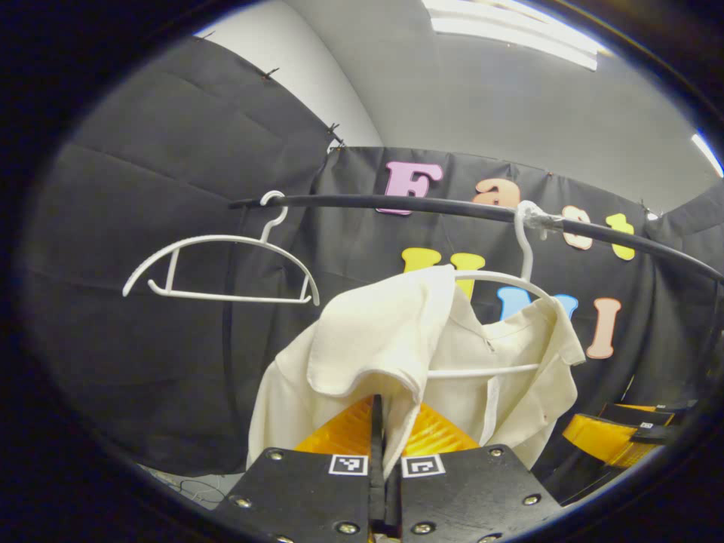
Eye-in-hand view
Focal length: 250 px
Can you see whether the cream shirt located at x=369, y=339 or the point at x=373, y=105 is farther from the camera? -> the point at x=373, y=105
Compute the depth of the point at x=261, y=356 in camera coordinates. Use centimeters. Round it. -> about 93 cm
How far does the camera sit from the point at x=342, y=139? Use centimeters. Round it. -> about 137 cm
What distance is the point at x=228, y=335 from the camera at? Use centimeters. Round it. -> about 43 cm
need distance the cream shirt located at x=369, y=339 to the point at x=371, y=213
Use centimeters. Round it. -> about 98 cm
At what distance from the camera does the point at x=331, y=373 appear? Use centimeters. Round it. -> about 13 cm
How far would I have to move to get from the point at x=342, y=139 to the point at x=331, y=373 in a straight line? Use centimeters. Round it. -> about 164 cm
